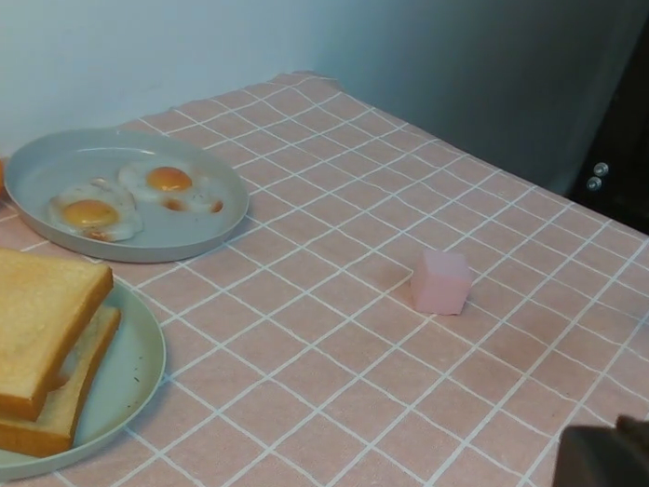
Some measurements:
In the comparison between the spot at pixel 114,130 and the spot at pixel 285,344, the closer to the camera is the spot at pixel 285,344.
The spot at pixel 79,486 has a depth from the camera of 456 millimetres.
The distance from the camera to the spot at pixel 367,414 comes out to 584 millimetres.
Between the spot at pixel 138,431 and the spot at pixel 50,182, the one closer to the camera is the spot at pixel 138,431.
The range from the camera to the spot at pixel 161,254 is 656 millimetres.
The direct distance between the spot at pixel 114,130 and the spot at pixel 50,182 works out to 86 millimetres.
